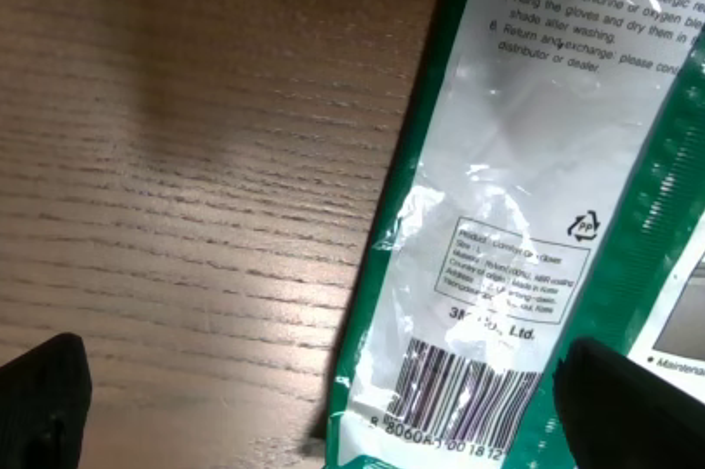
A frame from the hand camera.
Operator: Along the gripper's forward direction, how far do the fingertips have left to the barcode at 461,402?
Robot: 42mm.
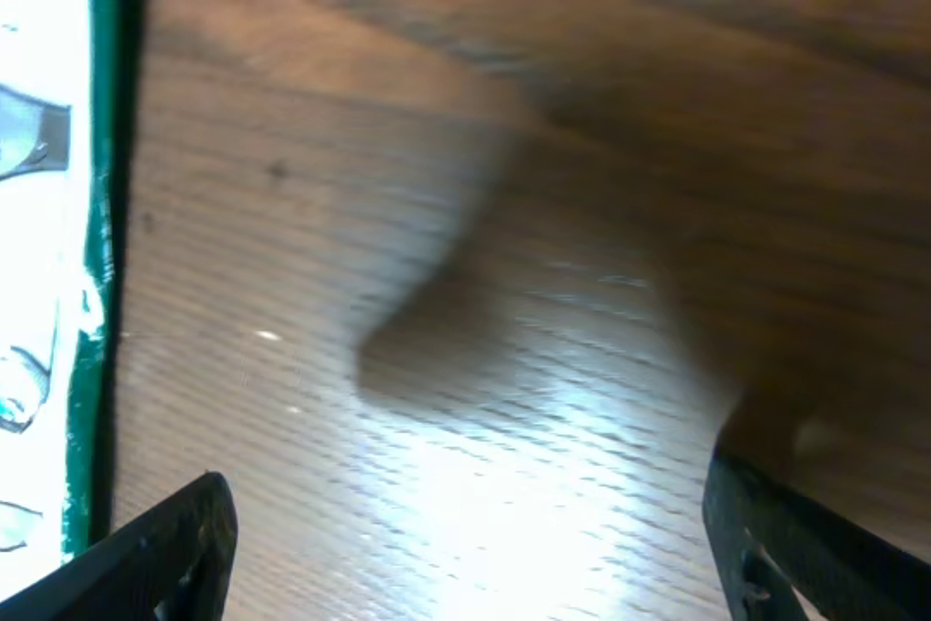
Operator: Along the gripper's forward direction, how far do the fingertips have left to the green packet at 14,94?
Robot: 49mm.
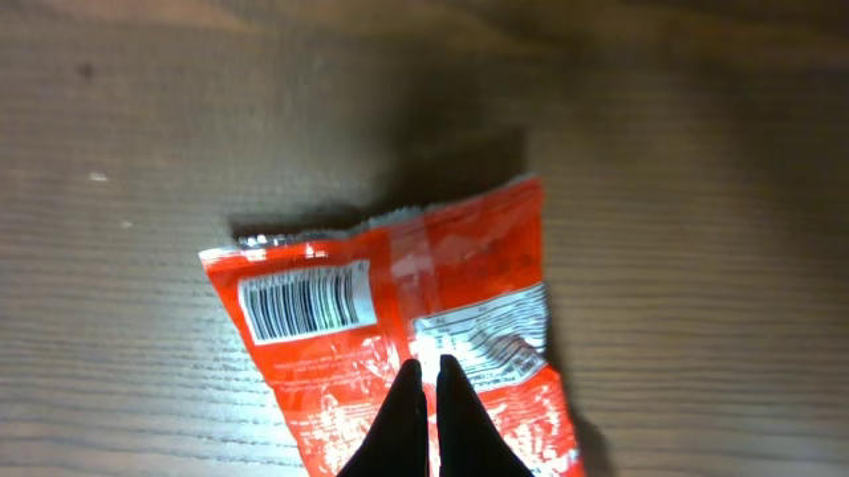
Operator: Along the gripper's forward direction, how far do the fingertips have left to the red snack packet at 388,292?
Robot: 37mm.
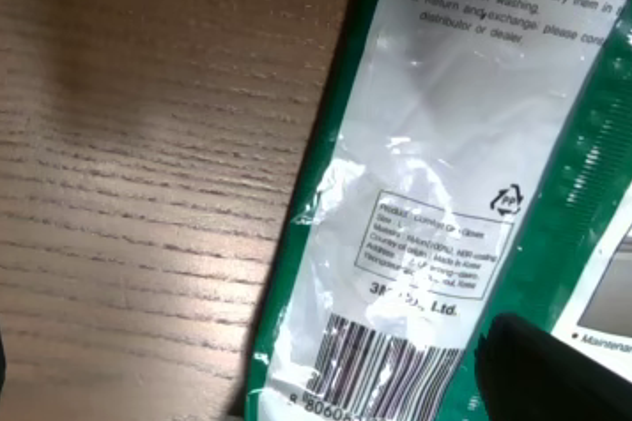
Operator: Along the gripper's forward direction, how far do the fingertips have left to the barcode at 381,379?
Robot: 38mm.
